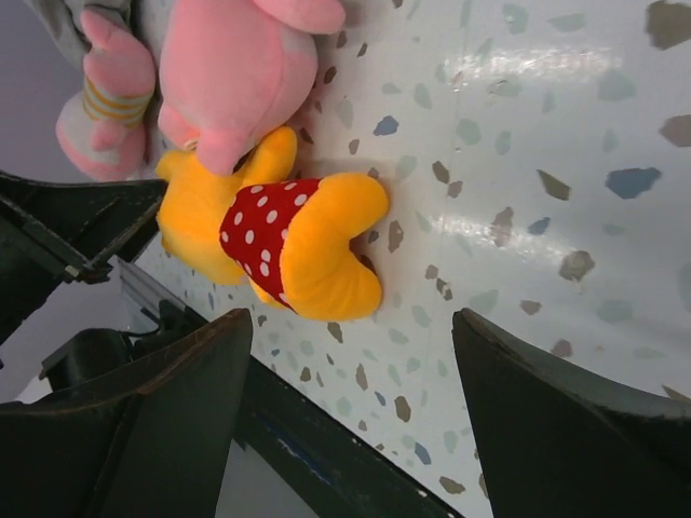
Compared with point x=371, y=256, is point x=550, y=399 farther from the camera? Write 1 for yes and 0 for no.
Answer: 0
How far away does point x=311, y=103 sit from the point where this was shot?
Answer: 0.299 m
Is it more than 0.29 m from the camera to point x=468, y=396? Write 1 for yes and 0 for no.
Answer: 0
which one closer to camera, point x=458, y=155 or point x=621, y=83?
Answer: point x=621, y=83
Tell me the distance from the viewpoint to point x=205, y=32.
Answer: 0.235 m
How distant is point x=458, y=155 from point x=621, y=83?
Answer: 0.078 m
